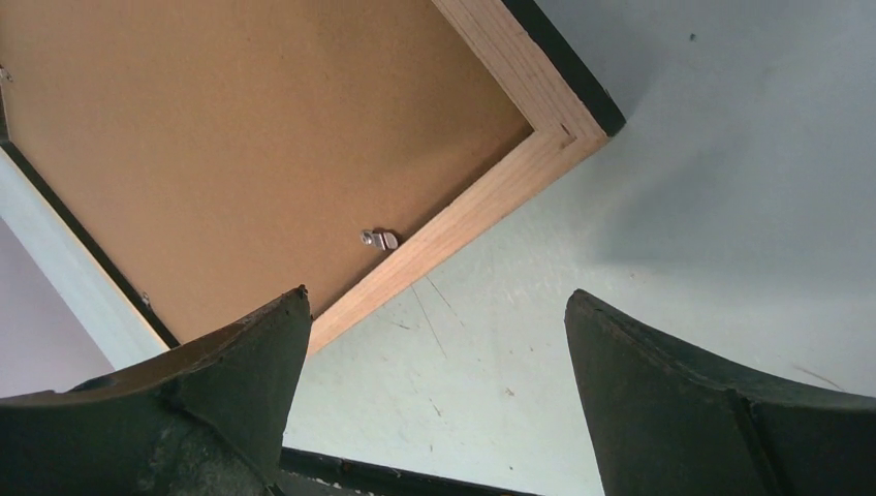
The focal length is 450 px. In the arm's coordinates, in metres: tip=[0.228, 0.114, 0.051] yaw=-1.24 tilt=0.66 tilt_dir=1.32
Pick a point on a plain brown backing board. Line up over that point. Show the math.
Plain brown backing board: pixel (239, 129)
Spot straight below the gripper: (494, 244)
Gap right in the image ≈ -0.135 m
Gap up in the image ≈ 0.028 m
Image right, in the arm's axes = (cos(yaw), sin(yaw)) = (cos(-1.24), sin(-1.24)) = (0.325, -0.946)
Image up, in the arm's axes = (-sin(yaw), cos(yaw)) = (0.946, 0.325)
Move = gap right * image right + gap up * image up = -0.135 * (0.325, -0.946) + 0.028 * (0.946, 0.325) = (-0.017, 0.137) m
Target = tip + move = (0.228, 0.114) + (-0.017, 0.137) = (0.211, 0.251) m
Distance to move = sqrt((-0.017)^2 + 0.137^2) = 0.138 m
Lined up to begin with (within 0.02 m)? 0.138 >= 0.02, so no
